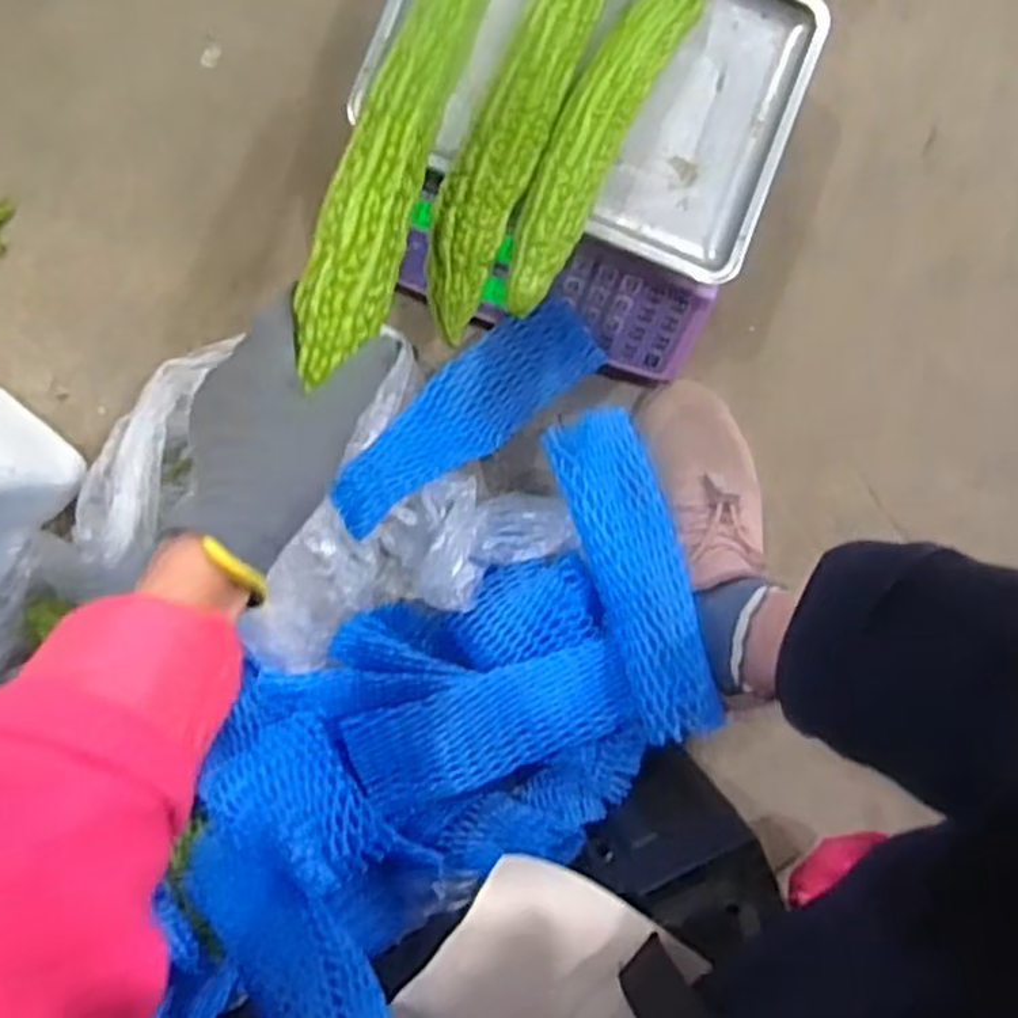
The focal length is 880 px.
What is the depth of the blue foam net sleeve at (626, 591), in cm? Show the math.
Edges: (583, 412), (695, 733)
True size ≈ 24.2 cm
Size in pixels = √((695 - 583)² + (733 - 412)²) = 340 px
Depth = focal length × true size / size in pixels = 880 × 24.2 / 340 = 62.6 cm
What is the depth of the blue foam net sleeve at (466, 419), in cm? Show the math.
Edges: (337, 514), (580, 317)
True size ≈ 22.5 cm
Size in pixels = √((580 - 337)² + (514 - 317)²) = 313 px
Depth = focal length × true size / size in pixels = 880 × 22.5 / 313 = 63.3 cm
